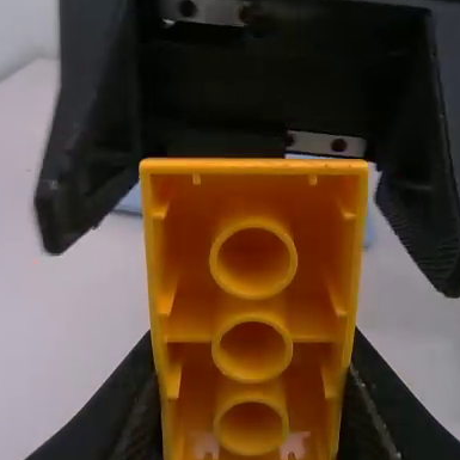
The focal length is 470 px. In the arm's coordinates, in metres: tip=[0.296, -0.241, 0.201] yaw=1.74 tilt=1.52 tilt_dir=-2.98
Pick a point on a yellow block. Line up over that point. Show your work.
Yellow block: at (256, 240)
Going straight down, the gripper lands at: (256, 351)
Offset right in the image ≈ -0.002 m
Offset up in the image ≈ -0.002 m
Image right, in the arm's axes = (cos(yaw), sin(yaw)) = (cos(1.74), sin(1.74)) = (-0.168, 0.986)
Image up, in the arm's axes = (-sin(yaw), cos(yaw)) = (-0.986, -0.168)
Move = offset right * image right + offset up * image up = -0.002 * (-0.168, 0.986) + (-0.002) * (-0.986, -0.168) = (0.002, -0.002) m
Goal = tip + move = (0.296, -0.241) + (0.002, -0.002) = (0.298, -0.243) m
Distance to move = sqrt(0.002^2 + (-0.002)^2) = 0.003 m
Lined up to begin with (within 0.02 m)? 0.003 < 0.02, so yes
